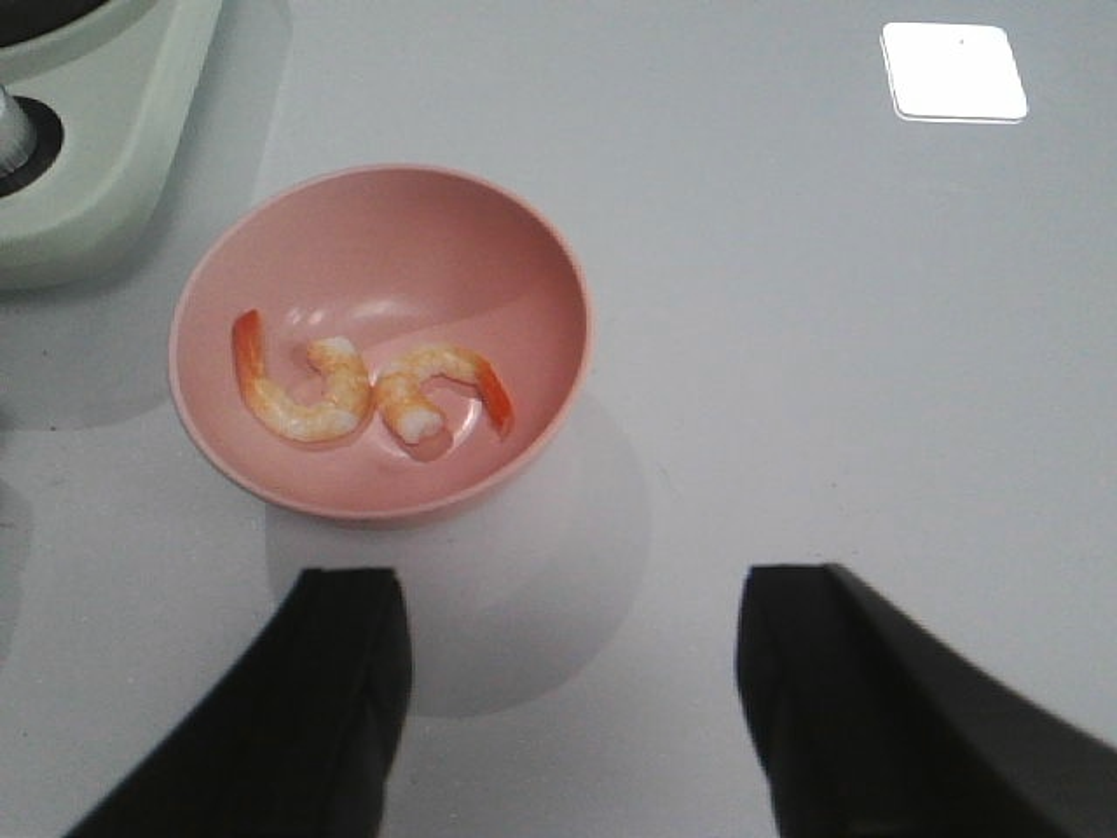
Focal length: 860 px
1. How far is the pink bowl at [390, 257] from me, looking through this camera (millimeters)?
about 327 mm
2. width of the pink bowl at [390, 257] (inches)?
about 5.2 in
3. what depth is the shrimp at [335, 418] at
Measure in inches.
about 12.2 in
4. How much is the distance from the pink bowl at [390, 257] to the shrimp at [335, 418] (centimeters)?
about 6.5 cm
